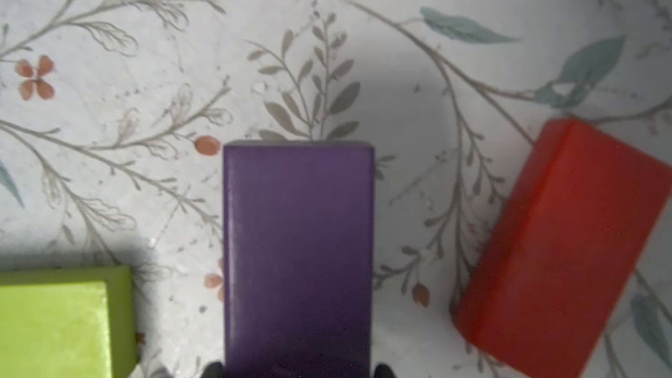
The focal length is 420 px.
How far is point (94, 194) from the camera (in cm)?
12.9
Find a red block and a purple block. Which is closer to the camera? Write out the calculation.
Red block: at (585, 204), depth: about 10.5 cm
Purple block: at (298, 189), depth: about 8.1 cm
Compare the depths: 8.1 < 10.5
Closer to the camera: purple block
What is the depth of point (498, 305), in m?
0.11
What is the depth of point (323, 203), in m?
0.08
